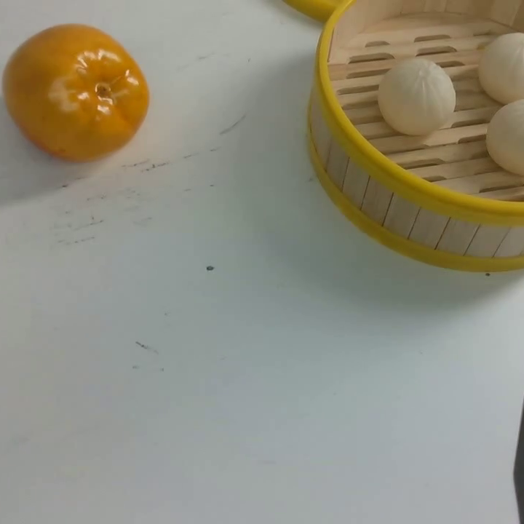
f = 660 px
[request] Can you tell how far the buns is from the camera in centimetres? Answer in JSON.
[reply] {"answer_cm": 40.5}
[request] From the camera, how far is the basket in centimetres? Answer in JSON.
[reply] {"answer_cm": 36.3}
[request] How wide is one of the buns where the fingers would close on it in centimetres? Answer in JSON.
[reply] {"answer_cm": 4.8}
